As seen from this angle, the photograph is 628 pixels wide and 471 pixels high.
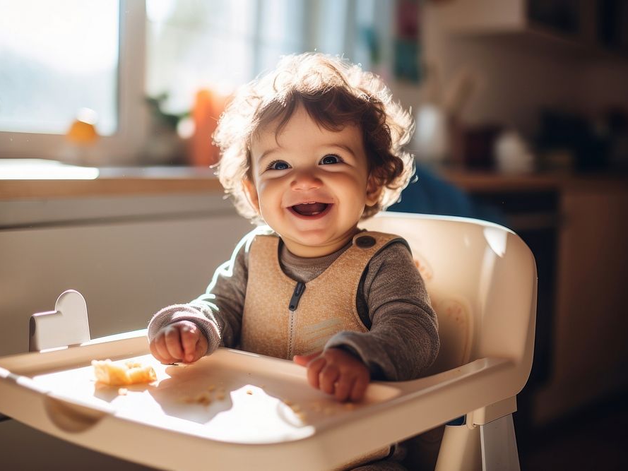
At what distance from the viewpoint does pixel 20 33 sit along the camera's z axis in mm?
1608

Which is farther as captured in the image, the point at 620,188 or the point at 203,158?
the point at 620,188

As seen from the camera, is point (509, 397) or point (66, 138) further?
point (66, 138)

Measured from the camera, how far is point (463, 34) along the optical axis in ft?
9.97

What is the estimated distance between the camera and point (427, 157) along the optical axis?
2672 mm

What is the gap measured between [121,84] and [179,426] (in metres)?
1.48

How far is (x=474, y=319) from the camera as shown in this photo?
2.94 ft

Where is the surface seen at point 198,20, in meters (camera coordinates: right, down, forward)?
(-0.35, -0.66, 2.08)

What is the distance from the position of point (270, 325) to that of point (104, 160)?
3.47 feet

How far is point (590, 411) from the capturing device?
2.64 m

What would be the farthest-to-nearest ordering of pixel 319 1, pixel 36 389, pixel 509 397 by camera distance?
pixel 319 1
pixel 509 397
pixel 36 389

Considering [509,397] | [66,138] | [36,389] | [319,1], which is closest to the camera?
[36,389]

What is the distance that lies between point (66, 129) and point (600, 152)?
8.22 feet

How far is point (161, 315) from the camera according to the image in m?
0.84

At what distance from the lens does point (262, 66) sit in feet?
7.56

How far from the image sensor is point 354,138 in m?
0.96

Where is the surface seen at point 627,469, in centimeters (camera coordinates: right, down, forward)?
(93, 69, 202)

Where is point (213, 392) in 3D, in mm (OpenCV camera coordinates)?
(-108, 169, 729)

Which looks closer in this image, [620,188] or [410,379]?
[410,379]

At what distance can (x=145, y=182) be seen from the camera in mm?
1279

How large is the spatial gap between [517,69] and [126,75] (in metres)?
2.26

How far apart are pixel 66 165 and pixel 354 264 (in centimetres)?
91

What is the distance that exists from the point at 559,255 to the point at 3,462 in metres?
1.96
